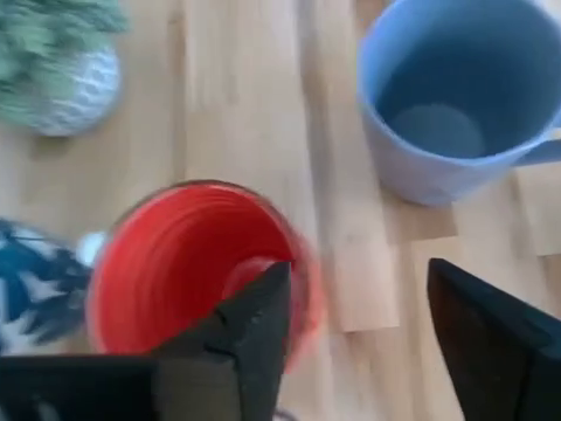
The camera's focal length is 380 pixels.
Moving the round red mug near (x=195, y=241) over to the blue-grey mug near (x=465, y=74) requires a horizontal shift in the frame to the right.
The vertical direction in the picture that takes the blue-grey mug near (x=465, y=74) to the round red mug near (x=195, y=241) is down.
